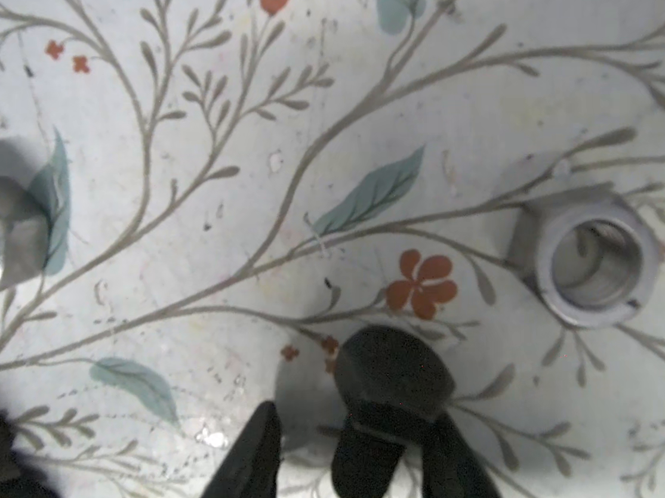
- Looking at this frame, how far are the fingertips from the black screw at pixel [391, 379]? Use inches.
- ~0.9 inches
